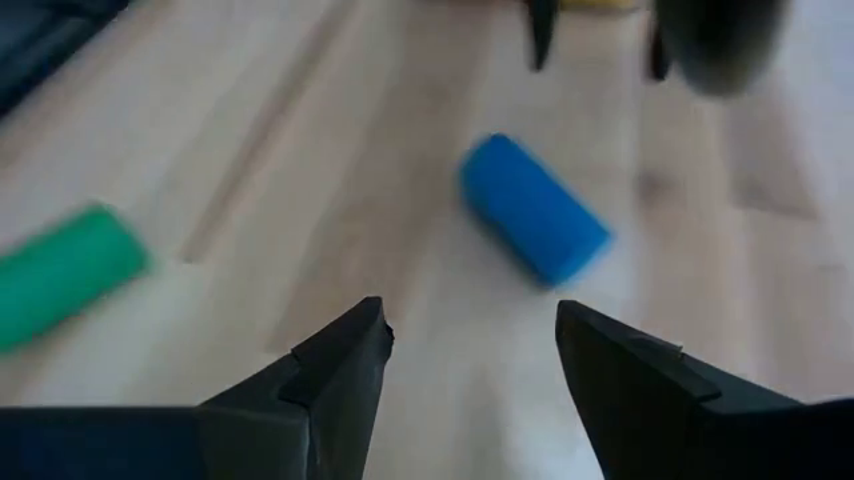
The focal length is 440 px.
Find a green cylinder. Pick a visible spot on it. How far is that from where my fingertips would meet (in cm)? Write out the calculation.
Where the fingertips would meet: pixel (474, 317), depth ≈ 10.9 cm
Green cylinder: pixel (72, 262), depth ≈ 15.8 cm
Ahead = object depth - fingertip depth = 15.8 - 10.9 = 4.9 cm
Right of the fingertips ≈ -14.3 cm
Down from the fingertips ≈ -1.2 cm
Distance = √(ahead² + right² + down²) = √(4.9² + (-14.3)² + (-1.2)²) = 15.2 cm
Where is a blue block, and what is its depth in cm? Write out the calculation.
Pixel: (514, 194)
Edge pixels: (471, 151), (584, 264)
Size in the image = √((584 - 471)² + (264 - 151)²) = 160 px
Physical size ≈ 6.5 cm
Distance from the camera = focal length × physical size / size in the image = 440 × 6.5 / 160 = 17.9 cm
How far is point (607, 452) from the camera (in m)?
0.08
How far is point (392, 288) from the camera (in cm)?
17.7
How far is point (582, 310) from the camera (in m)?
0.10
